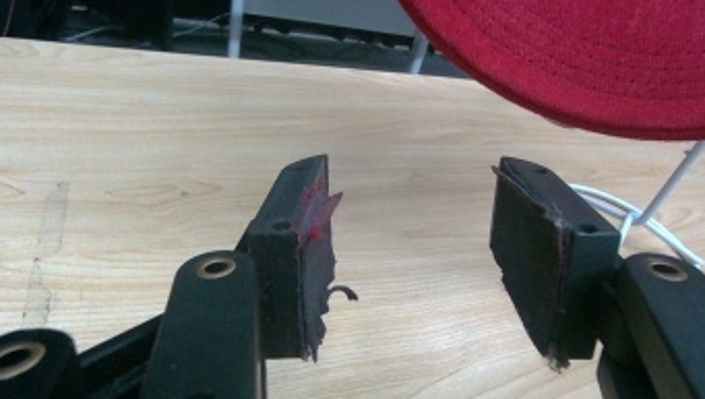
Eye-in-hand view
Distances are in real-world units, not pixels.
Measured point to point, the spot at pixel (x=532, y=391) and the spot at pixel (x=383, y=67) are 2013 mm apart.
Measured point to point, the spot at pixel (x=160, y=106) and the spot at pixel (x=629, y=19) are 306 mm apart.
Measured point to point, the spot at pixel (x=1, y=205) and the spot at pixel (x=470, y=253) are 260 mm apart.
